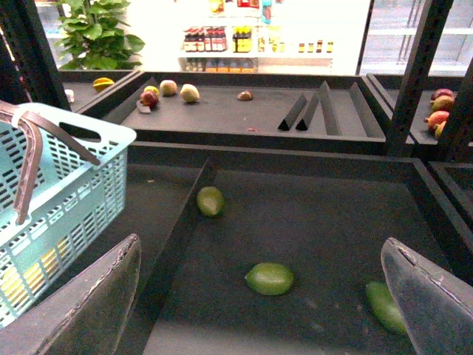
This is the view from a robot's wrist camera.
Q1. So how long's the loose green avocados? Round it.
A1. 9 cm.

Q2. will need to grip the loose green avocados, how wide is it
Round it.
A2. 6 cm.

